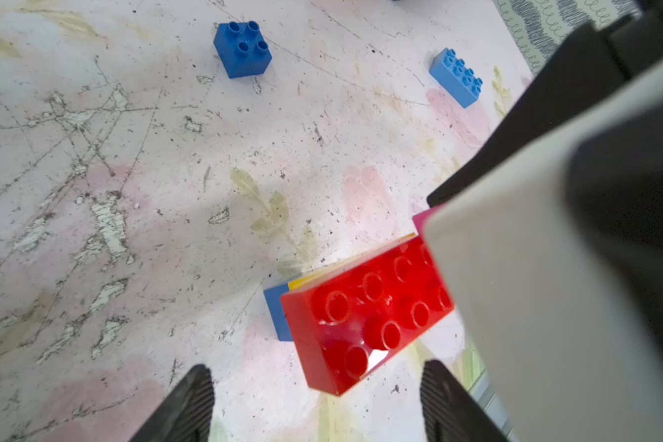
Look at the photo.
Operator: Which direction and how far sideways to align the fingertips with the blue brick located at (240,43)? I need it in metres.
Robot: left by 0.056
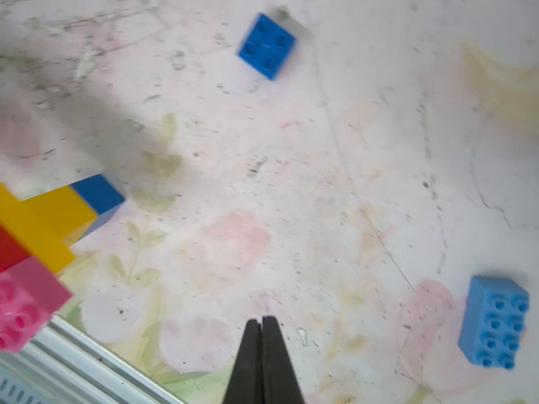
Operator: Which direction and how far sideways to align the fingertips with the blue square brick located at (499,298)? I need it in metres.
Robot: right by 0.181
